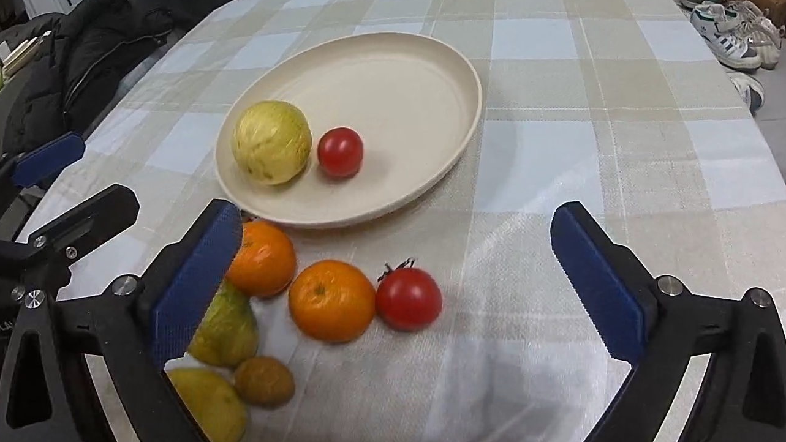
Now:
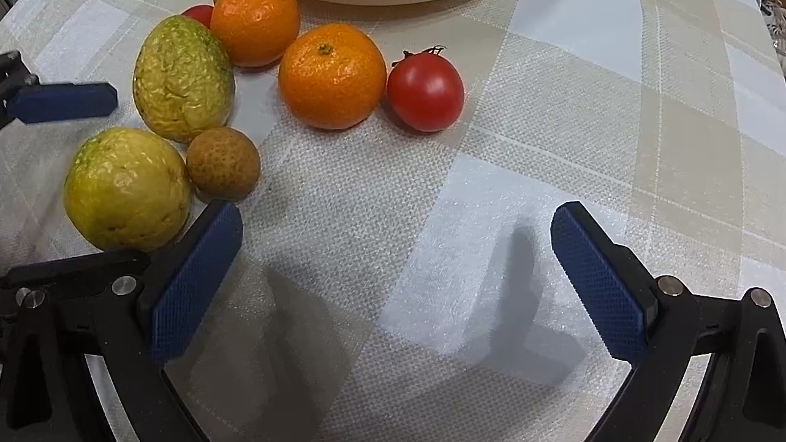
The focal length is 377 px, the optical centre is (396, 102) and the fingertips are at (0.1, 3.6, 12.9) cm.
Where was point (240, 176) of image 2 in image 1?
[279, 392]
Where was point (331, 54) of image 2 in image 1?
[325, 292]
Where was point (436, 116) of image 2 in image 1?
[422, 316]
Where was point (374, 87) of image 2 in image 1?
[365, 307]
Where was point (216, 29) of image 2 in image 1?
[229, 277]
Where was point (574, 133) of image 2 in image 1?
[547, 287]
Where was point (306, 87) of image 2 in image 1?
[312, 320]
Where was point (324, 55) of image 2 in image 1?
[320, 294]
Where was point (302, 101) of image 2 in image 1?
[312, 331]
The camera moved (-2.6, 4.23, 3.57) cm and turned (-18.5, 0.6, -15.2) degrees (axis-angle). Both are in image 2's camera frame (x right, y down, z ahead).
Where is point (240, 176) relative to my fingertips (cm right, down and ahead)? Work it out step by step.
Same point in image 1: (279, 392)
Lens distortion: too large to triangulate
Depth by eye ≈ 13.1 cm
Right of the camera ≈ -5.9 cm
Down from the camera ≈ 2.8 cm
From the fingertips = (right, down, depth) − fingertips = (-5.9, 2.8, 13.1) − (0.1, 3.6, 12.9) = (-6.0, -0.8, 0.2) cm
Between the fingers? no
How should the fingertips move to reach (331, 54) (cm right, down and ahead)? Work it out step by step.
Same point in image 1: (325, 292)
Lens distortion: too large to triangulate
Depth by eye ≈ 14.3 cm
Right of the camera = (x − centre x) × depth / focal length = (331 − 396) × 14.3 / 377 = -2.5 cm
Down from the camera = (y − centre y) × depth / focal length = (54 − 102) × 14.3 / 377 = -1.8 cm
From the fingertips = (right, down, depth) − fingertips = (-2.5, -1.8, 14.3) − (0.1, 3.6, 12.9) = (-2.6, -5.4, 1.4) cm
Between the fingers? no
